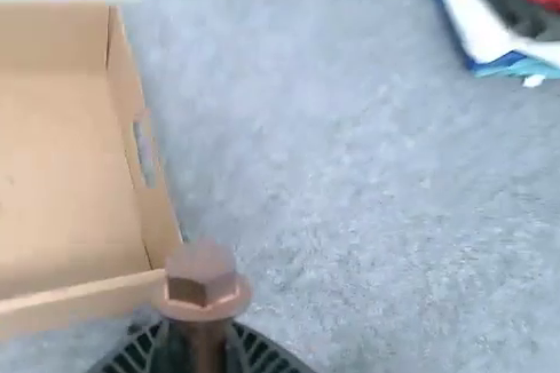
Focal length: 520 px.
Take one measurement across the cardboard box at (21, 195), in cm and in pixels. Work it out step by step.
Real size ≈ 20.2 cm
Endpoints: (20, 3), (23, 331)
Size in the image = √((23 − 20)² + (331 − 3)²) = 328 px
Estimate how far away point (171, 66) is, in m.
0.411
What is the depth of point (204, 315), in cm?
11.4
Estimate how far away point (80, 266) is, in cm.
33.7
